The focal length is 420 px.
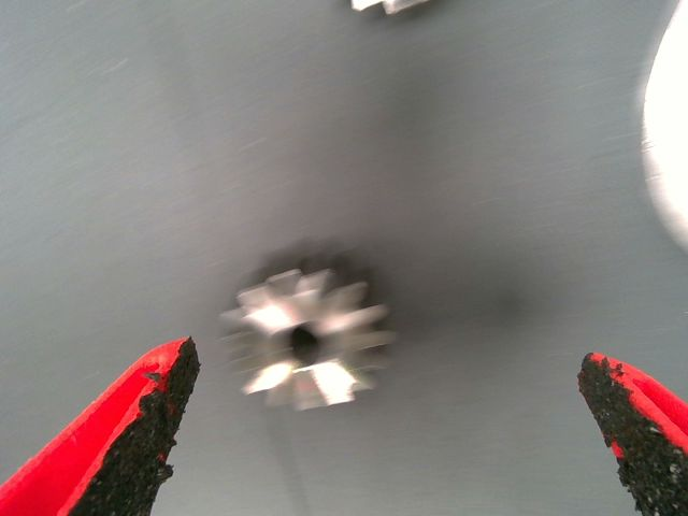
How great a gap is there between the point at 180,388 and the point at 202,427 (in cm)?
12.1

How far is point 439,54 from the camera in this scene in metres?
0.128

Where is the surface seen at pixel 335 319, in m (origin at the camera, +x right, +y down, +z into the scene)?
(-0.005, 0.018, 0.132)

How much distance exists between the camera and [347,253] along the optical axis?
154 millimetres

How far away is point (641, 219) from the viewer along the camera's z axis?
0.148 m

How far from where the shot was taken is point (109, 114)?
0.136 meters

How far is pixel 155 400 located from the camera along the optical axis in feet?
0.251

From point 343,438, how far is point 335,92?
0.485ft

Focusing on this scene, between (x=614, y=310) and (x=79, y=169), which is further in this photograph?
(x=614, y=310)

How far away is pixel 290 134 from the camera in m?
0.138

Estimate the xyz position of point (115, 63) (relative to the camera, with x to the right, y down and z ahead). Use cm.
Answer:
(-7.4, -6.3, 13.0)

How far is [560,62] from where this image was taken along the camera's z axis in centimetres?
12.8

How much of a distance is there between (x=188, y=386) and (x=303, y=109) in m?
0.090

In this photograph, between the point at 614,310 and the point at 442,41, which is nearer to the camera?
the point at 442,41

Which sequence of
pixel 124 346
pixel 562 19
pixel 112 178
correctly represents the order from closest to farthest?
pixel 562 19
pixel 112 178
pixel 124 346

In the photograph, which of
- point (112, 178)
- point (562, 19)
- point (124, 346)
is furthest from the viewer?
point (124, 346)

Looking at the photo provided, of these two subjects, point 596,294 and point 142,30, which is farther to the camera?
point 596,294

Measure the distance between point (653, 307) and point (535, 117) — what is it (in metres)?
0.092

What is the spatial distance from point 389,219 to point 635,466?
0.319 ft

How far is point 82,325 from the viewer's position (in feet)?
0.556

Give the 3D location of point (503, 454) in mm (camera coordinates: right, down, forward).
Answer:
(72, 89, 195)

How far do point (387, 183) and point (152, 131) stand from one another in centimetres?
8.0

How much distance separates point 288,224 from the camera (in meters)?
0.150
